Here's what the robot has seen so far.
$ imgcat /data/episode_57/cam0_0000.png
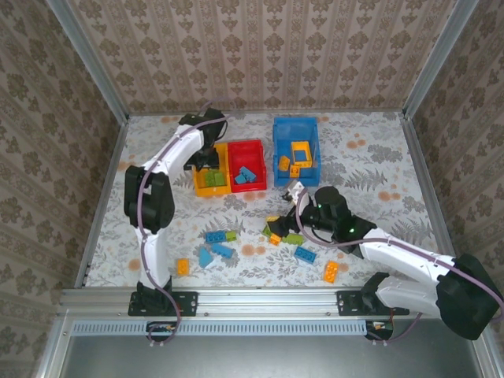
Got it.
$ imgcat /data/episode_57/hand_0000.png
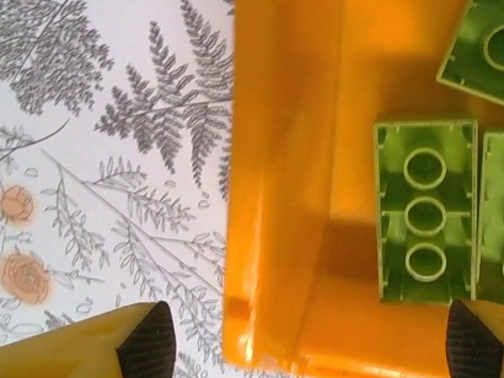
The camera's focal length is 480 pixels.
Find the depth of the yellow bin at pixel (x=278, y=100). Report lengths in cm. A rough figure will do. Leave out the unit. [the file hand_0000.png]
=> 10
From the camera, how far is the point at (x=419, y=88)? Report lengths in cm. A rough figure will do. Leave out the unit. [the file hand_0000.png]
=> 16
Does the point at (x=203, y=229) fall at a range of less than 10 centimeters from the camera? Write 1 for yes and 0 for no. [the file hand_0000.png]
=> 0
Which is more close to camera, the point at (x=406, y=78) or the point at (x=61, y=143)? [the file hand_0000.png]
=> point at (x=406, y=78)
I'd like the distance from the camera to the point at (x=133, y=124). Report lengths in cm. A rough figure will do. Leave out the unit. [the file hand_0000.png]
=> 21
